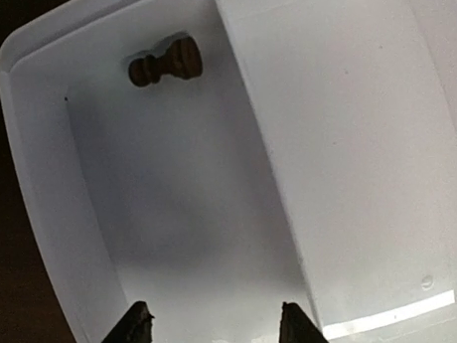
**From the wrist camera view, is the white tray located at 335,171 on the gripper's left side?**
no

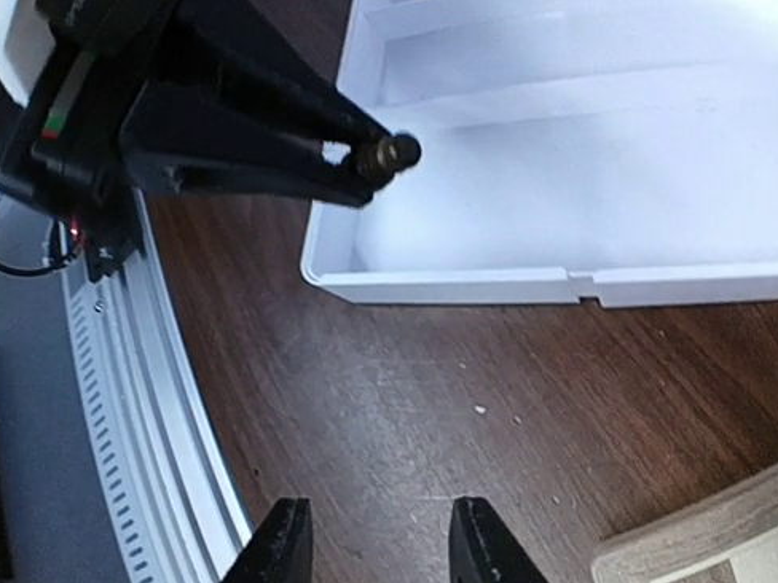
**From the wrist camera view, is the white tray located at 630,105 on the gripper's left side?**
no

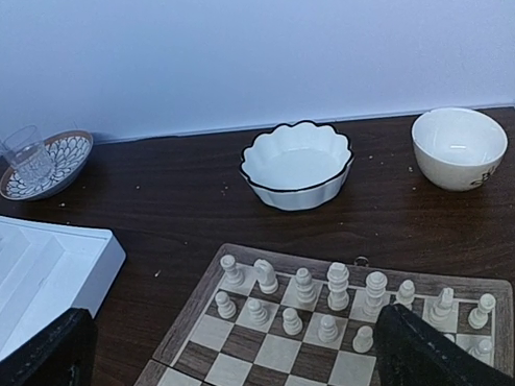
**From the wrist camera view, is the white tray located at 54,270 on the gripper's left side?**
yes

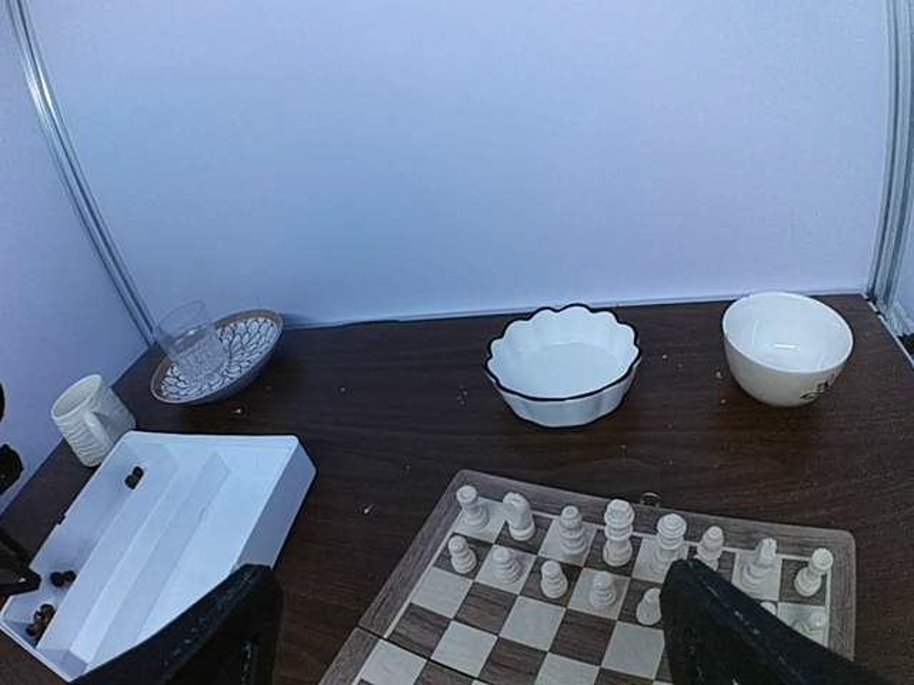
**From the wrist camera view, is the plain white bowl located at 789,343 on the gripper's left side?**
no

